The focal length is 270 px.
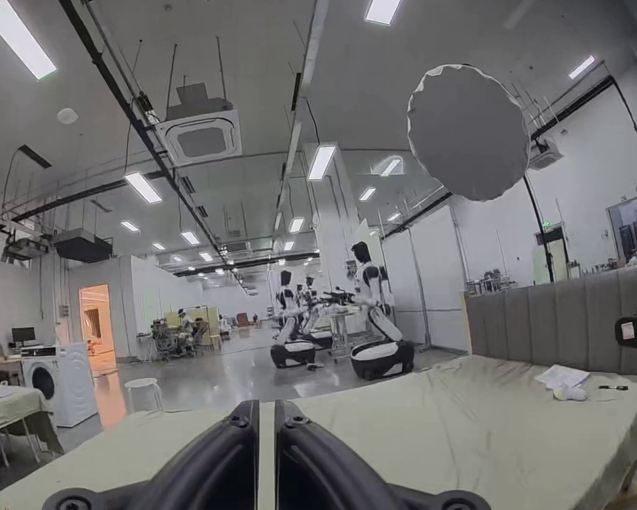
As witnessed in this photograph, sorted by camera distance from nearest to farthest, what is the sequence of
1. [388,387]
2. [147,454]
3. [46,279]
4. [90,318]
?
[147,454] → [388,387] → [46,279] → [90,318]

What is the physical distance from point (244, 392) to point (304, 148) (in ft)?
20.878

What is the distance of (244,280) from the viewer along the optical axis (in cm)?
856.3

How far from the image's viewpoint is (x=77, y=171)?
4867 millimetres

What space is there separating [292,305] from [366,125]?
5.348m

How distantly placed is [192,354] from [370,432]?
7.058m

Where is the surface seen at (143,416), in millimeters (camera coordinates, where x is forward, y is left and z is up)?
(953, 843, -795)

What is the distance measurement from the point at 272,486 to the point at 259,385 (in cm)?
307.9

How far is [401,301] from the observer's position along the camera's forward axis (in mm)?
4539

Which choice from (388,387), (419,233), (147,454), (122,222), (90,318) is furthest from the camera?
(122,222)

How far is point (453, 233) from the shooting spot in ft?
9.853

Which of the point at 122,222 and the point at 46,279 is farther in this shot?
the point at 122,222

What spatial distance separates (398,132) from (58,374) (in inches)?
350.82

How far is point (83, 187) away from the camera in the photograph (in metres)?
5.317

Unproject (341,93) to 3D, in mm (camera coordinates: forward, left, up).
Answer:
(5508, -658, 3682)

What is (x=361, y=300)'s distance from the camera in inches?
112.54

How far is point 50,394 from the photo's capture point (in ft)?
4.531

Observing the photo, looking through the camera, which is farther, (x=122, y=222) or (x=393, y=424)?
(x=122, y=222)

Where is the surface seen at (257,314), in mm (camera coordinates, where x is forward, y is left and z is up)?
(8336, 1956, -1928)

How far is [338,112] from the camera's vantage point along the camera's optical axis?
615.9 centimetres

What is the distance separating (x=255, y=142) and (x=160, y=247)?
4760 mm

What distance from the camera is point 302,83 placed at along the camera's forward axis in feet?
12.337

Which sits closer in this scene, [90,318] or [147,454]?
[147,454]
